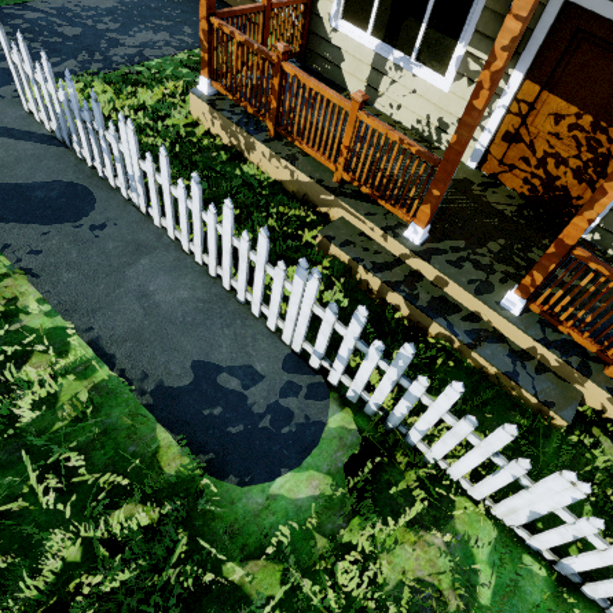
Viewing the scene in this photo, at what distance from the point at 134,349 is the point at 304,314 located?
1488mm

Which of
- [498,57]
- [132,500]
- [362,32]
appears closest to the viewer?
[498,57]

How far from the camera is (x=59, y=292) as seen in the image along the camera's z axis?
13.7 feet

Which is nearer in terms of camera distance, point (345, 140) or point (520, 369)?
point (520, 369)

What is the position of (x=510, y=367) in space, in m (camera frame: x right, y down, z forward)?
(1.93, 0.56, 4.01)

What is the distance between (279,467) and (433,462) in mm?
1236

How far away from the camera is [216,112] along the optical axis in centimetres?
536

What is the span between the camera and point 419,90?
17.6ft

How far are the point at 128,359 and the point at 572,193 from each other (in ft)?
16.7

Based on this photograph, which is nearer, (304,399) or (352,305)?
(304,399)

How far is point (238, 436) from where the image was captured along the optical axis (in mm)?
3729

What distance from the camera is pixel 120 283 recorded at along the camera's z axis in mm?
4309

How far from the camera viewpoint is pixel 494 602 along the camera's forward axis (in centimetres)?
318

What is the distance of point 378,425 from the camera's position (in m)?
3.89

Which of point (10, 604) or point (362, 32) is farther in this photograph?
point (362, 32)

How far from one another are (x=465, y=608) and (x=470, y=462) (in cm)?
91

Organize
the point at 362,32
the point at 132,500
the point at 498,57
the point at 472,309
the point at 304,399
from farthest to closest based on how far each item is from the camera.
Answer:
the point at 362,32
the point at 472,309
the point at 304,399
the point at 132,500
the point at 498,57

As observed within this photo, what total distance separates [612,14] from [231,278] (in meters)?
4.40

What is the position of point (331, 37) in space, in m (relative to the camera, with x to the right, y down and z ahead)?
(0.37, -3.80, 5.83)

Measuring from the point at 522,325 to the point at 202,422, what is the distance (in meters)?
3.00

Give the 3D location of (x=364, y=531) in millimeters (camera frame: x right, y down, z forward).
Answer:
(437, 1563, 3266)

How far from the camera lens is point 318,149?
4.83m

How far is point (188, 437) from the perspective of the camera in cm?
367
